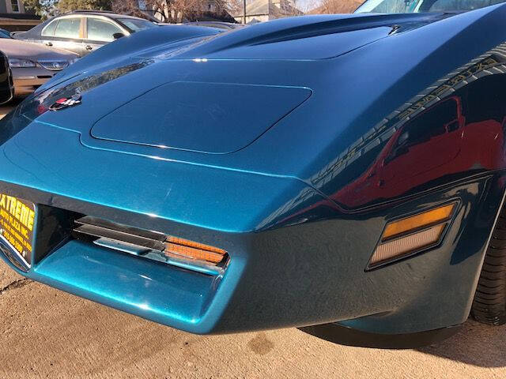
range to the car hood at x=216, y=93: 1.92m
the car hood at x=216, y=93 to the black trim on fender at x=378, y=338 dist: 0.73m
